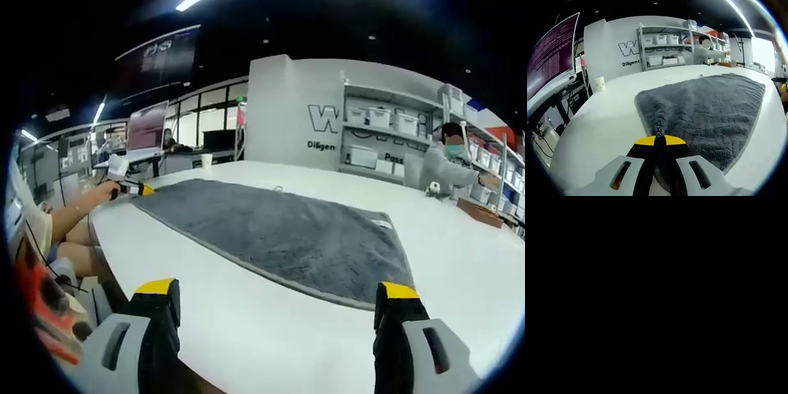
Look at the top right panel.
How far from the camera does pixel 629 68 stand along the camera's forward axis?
238.1 centimetres

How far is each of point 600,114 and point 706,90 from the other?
13.26 inches

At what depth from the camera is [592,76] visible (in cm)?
189.6

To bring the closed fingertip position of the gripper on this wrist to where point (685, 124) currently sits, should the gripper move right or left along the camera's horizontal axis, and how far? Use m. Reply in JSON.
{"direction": "right", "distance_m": 0.046}

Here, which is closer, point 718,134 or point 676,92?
point 718,134

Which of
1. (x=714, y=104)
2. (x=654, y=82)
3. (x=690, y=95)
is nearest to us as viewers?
(x=714, y=104)

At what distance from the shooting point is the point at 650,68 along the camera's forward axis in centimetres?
216.8

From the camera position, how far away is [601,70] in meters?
2.01

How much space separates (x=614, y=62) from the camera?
212.3cm

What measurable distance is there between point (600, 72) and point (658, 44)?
5.835 ft

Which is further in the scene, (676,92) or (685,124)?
(676,92)

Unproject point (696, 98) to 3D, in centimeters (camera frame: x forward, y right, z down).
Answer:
(20.7, 9.5, 0.2)

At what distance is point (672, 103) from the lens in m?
0.20

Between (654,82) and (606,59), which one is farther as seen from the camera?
(606,59)

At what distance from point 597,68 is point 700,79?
2.62 metres

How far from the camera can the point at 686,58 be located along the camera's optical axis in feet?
5.29

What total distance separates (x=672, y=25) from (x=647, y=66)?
1870 millimetres

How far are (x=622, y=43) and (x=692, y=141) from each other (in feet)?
9.09

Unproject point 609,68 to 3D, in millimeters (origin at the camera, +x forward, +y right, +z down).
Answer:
(2127, -1429, -845)

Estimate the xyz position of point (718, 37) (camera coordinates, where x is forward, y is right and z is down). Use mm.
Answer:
(2989, 3240, -3299)

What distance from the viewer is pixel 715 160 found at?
66mm

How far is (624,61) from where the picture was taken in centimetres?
226.4

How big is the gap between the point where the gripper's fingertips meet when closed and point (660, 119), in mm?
30

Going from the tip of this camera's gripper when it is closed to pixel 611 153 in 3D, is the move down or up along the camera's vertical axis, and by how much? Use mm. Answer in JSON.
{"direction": "down", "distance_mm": 37}

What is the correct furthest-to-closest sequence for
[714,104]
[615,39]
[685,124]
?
[615,39] → [714,104] → [685,124]

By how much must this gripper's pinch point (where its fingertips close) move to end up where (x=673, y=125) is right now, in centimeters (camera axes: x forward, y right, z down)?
(1.1, 2.7, -0.5)

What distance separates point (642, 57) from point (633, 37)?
30.10 inches
